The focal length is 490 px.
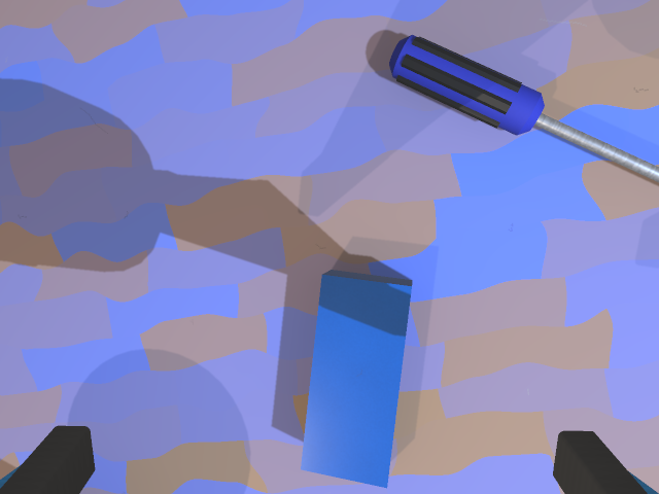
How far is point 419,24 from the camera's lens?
180 mm

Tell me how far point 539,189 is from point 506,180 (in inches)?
0.46

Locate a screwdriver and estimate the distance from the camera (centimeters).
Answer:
[519, 110], 16.1 centimeters

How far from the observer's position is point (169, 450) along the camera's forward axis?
206 millimetres

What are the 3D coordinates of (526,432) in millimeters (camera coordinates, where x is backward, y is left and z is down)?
(-180, -72, 68)

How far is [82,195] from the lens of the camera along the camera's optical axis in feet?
0.683

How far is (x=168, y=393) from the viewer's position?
0.205 metres

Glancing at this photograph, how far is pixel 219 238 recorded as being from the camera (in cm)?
19.8

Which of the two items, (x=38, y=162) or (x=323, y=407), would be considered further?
(x=38, y=162)

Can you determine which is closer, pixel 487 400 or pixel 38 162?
pixel 487 400

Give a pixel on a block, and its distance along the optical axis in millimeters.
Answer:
(355, 376), 171 millimeters

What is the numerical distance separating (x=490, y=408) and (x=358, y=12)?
0.510ft

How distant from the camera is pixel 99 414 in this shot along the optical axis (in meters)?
0.212

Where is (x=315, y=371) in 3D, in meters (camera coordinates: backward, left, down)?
(-0.174, 0.005, 0.044)

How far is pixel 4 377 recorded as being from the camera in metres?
0.220

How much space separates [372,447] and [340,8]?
0.529 ft

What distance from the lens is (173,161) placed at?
0.656 feet

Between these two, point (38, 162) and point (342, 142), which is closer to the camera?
point (342, 142)

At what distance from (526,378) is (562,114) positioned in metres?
0.095
